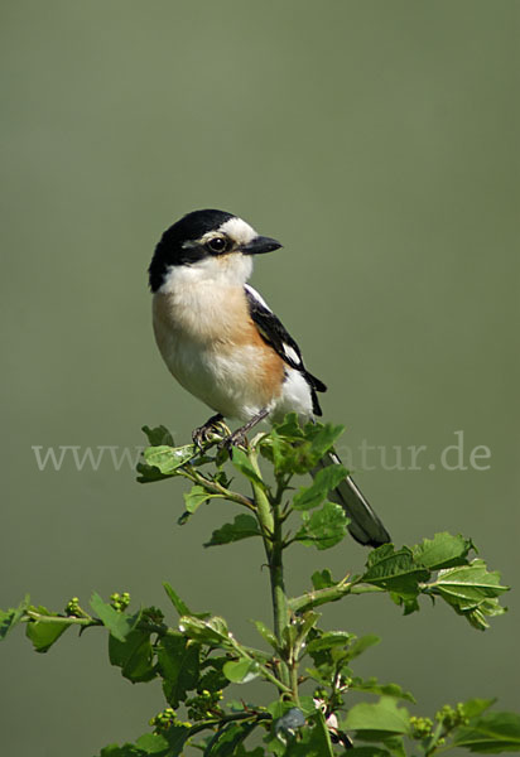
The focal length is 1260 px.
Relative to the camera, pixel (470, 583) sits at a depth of 32.1 centimetres.
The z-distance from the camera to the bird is 50.9 centimetres.
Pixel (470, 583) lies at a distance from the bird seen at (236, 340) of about 20.9 centimetres.
